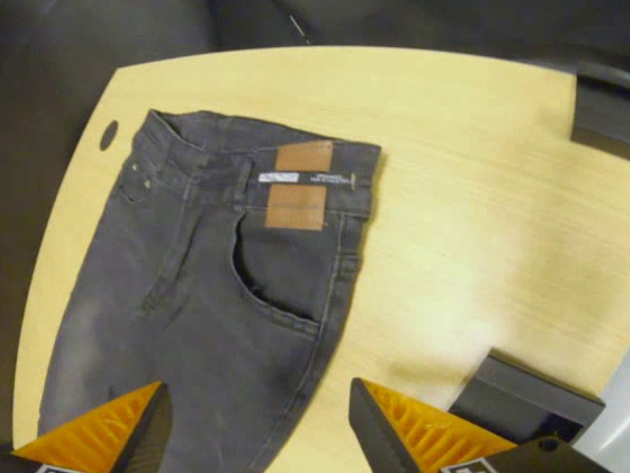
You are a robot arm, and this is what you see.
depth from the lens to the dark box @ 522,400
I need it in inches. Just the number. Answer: 5.6
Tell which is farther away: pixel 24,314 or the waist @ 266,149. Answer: pixel 24,314
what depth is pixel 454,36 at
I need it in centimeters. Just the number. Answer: 71.9
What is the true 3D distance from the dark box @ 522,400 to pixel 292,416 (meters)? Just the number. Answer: 0.149
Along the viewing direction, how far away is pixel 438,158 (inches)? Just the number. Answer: 8.3
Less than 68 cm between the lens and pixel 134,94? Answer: yes
